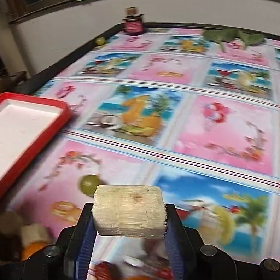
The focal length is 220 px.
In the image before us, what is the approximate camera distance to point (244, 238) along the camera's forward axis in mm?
169

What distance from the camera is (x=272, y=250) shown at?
154mm

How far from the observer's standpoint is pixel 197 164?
0.785 ft

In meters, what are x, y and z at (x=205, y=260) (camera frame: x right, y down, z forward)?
(0.026, 0.046, 0.071)

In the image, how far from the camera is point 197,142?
26.4 cm

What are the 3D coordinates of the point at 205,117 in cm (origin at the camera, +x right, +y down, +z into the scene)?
(9.2, -3.2, 29.6)

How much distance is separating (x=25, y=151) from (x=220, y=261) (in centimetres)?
26.1

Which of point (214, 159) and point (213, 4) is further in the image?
point (213, 4)

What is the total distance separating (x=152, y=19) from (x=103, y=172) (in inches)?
52.89

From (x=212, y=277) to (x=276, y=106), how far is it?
0.317 meters

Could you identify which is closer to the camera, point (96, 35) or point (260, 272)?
point (260, 272)

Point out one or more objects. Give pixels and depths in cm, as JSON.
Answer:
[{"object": "dark jar", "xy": [134, 23], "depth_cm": 60.1}, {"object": "green round fruit", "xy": [89, 183], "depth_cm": 21.9}, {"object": "small red fruit", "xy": [105, 275], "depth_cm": 14.8}]

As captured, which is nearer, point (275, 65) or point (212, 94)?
point (212, 94)

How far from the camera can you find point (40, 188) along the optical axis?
0.246 metres

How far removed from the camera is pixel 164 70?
0.414m

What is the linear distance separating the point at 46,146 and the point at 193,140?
0.208 metres

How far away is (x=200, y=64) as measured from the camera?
1.372 ft

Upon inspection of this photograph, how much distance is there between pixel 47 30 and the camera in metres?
1.610
